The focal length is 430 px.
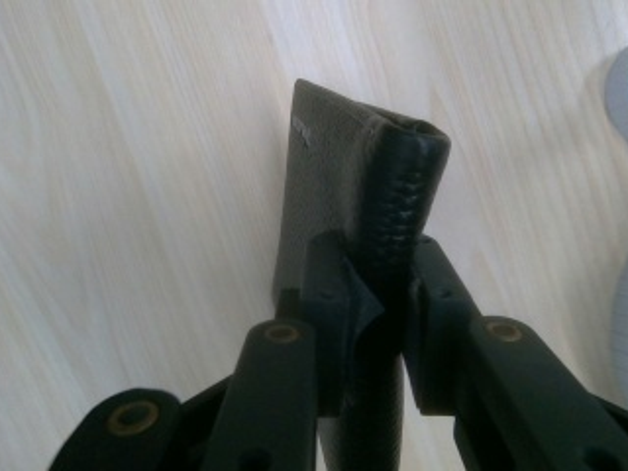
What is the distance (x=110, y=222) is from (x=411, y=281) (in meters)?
0.160

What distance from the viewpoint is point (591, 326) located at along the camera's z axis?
229 mm

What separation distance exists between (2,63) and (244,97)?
0.105 m

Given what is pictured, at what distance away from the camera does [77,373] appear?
0.201 metres

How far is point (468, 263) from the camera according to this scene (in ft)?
0.719

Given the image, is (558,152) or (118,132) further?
(558,152)

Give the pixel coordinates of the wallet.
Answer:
(336,159)

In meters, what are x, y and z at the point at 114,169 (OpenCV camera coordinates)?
(-0.091, -0.030, 0.198)

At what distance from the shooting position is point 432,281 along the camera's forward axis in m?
0.079

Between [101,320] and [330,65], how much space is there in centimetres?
16.2

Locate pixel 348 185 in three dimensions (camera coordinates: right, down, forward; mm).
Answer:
(7, -11, 91)

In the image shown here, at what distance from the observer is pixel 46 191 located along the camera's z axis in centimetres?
19.5

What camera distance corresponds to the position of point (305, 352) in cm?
6.5

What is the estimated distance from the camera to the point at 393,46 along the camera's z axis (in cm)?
20.9

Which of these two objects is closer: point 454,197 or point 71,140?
point 71,140

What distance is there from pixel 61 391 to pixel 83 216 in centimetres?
8.2

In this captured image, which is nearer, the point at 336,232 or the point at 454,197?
the point at 336,232

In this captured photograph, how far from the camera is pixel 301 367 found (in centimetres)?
6.2
